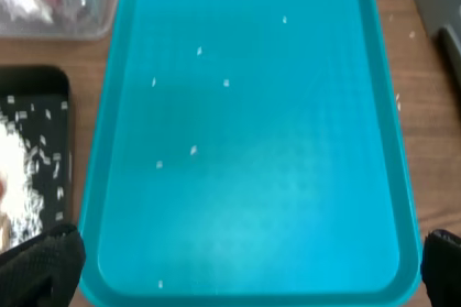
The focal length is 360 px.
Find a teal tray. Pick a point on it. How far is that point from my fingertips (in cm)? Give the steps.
Where the fingertips would meet: pixel (250, 242), depth: about 9.5 cm
Teal tray: pixel (249, 207), depth: about 33.2 cm
Forward = object depth - fingertip depth = 33.2 - 9.5 = 23.7 cm
Right of the fingertips: about -0.4 cm
Down from the fingertips: about 5.1 cm
Straight-line distance = sqrt(forward^2 + right^2 + down^2) = sqrt(23.7^2 + (-0.4)^2 + 5.1^2) = 24.2 cm
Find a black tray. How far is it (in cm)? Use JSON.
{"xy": [36, 84], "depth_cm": 33.5}
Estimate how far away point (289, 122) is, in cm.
37.2
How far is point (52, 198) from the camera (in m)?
0.309
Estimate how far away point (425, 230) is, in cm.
35.1
